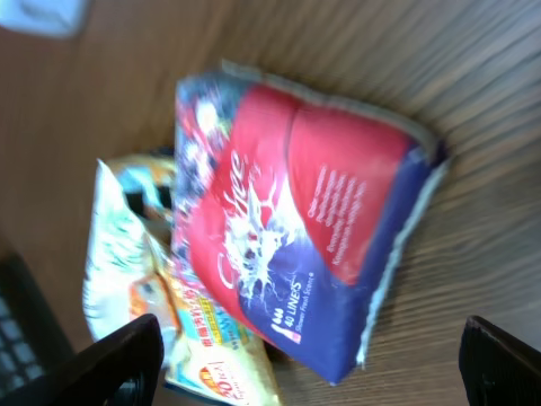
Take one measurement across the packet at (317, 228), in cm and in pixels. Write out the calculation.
Actual size: about 12.0 cm
Opposite edges: (178, 169), (397, 263)
Size in pixels = sqrt((397 - 178)^2 + (263 - 169)^2) = 238 px
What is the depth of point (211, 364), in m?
0.25
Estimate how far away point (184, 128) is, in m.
0.18
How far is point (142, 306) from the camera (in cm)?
29.1
